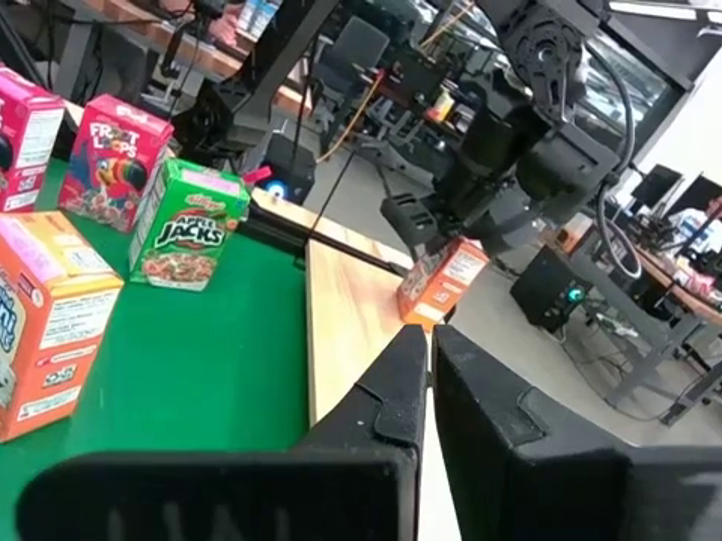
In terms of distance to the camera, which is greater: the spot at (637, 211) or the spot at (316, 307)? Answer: the spot at (637, 211)
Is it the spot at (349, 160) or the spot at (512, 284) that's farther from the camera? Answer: the spot at (349, 160)
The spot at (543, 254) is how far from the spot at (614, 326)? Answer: approx. 0.70 m
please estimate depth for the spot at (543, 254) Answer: approx. 3.53 m
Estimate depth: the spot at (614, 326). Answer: approx. 3.33 m
